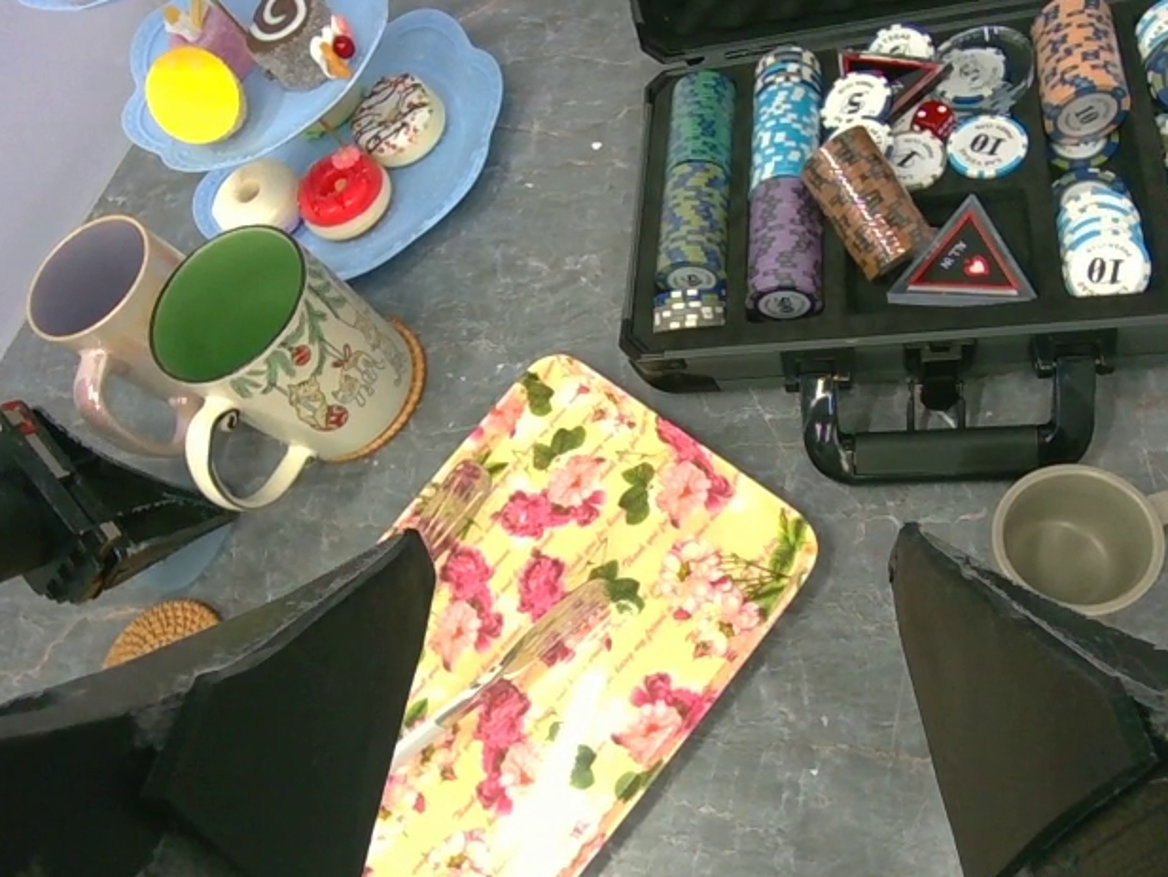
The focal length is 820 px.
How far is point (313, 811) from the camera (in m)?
0.100
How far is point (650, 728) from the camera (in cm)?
41.0
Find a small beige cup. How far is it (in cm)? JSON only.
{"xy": [1076, 535], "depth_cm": 38.6}
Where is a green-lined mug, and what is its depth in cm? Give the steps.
Pixel: (267, 336)
Endpoints: (218, 238), (329, 460)
Size in the image = √((329 − 218)² + (460 − 238)²) = 248 px
Actual size ≈ 14.3 cm
Depth = focal length × actual size / size in the image = 820 × 14.3 / 248 = 47.3 cm
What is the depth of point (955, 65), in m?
0.453
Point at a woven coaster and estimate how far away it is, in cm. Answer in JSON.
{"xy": [167, 620], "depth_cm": 51.7}
